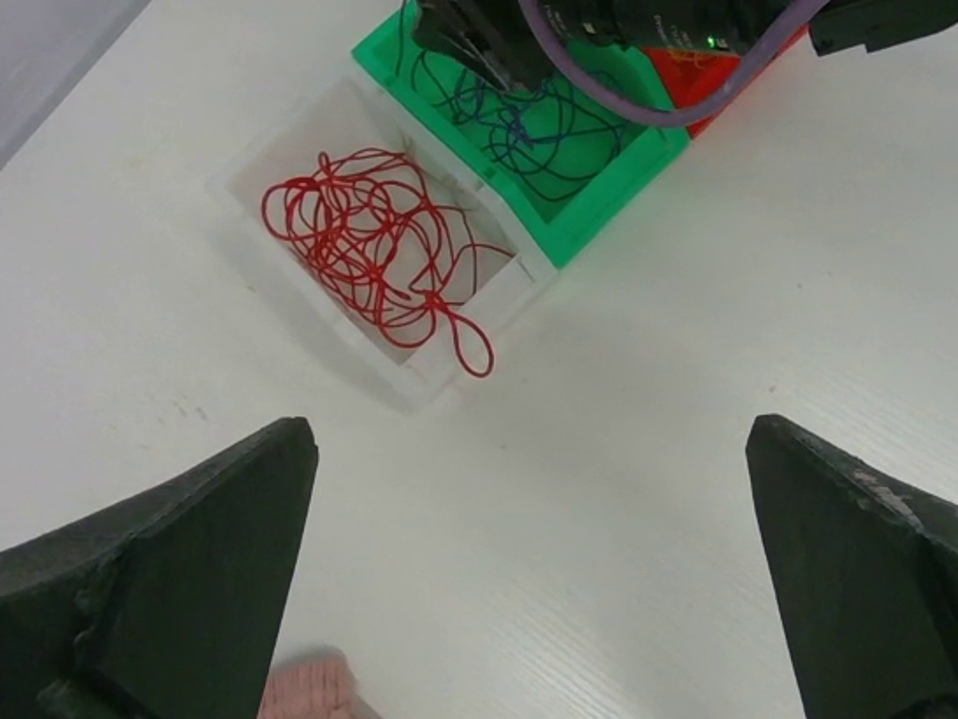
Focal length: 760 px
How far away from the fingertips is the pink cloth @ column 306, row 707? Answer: About 361 mm straight-line.
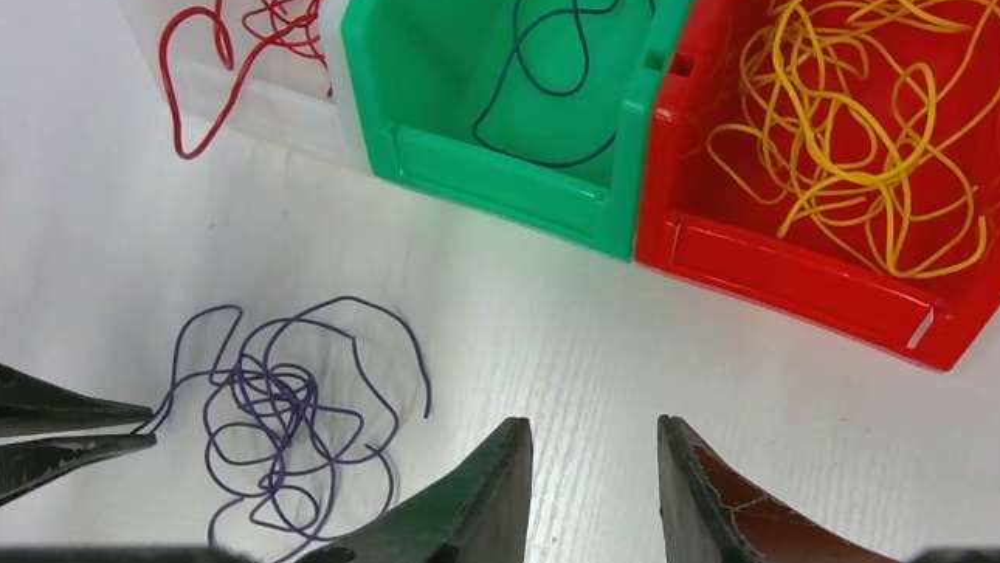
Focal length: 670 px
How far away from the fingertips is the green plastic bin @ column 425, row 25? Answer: About 199 mm straight-line.
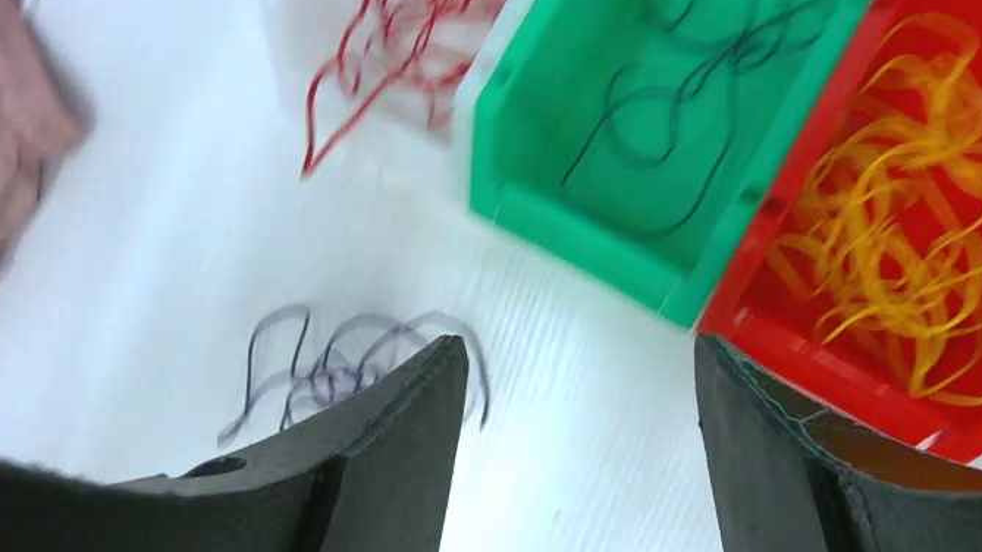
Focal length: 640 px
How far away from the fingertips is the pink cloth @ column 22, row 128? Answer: About 405 mm straight-line.
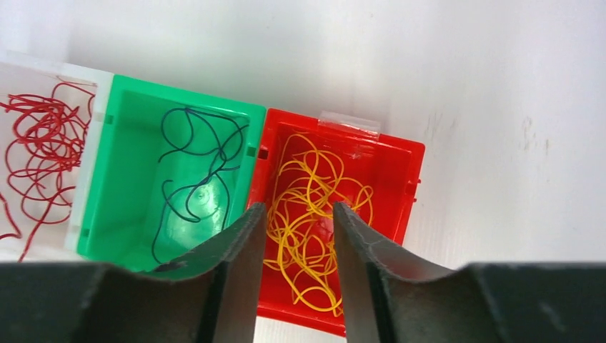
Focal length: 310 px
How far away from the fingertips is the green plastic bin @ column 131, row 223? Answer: About 205 mm straight-line.
